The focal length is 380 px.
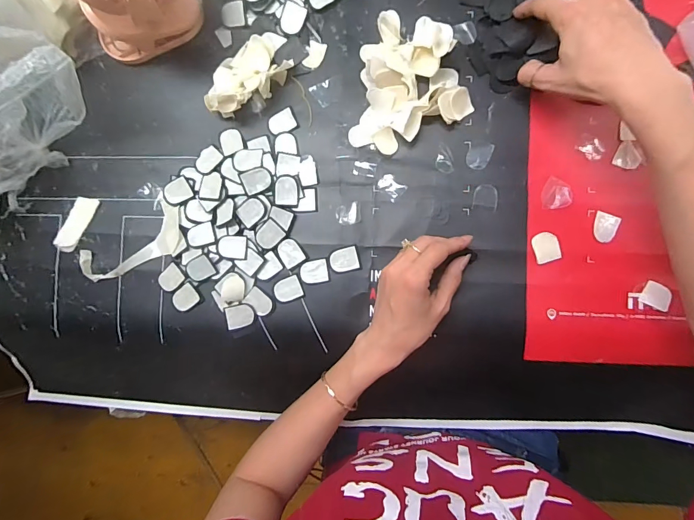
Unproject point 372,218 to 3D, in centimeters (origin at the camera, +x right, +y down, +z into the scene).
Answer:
(2.7, -4.5, 41.0)

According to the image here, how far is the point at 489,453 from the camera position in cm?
33.7

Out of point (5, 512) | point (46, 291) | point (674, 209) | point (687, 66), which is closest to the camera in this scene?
point (674, 209)

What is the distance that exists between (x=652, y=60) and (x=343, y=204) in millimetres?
280

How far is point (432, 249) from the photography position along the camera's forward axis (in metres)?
0.350

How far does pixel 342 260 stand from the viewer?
1.342ft

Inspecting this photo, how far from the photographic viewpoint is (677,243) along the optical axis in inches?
11.81

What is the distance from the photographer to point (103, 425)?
4.179 feet

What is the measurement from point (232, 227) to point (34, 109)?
269 mm

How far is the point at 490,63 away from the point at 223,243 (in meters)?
0.341

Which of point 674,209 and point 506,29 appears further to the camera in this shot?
point 506,29

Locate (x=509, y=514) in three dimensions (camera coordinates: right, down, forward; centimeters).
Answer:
(11.2, 17.6, 26.2)

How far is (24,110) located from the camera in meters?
0.430

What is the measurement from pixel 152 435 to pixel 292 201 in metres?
1.317

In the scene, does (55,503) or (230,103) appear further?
(55,503)

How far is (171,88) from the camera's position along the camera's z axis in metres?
0.446

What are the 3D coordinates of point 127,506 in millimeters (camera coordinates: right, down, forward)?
(-754, 848, 1307)

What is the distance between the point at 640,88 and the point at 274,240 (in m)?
0.344

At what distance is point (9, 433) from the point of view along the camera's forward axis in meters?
1.179

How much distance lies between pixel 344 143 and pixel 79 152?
1.030 ft

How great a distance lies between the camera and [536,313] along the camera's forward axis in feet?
1.265

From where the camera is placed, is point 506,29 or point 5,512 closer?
point 506,29

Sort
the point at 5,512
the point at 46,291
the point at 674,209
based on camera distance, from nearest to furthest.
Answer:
the point at 674,209
the point at 46,291
the point at 5,512
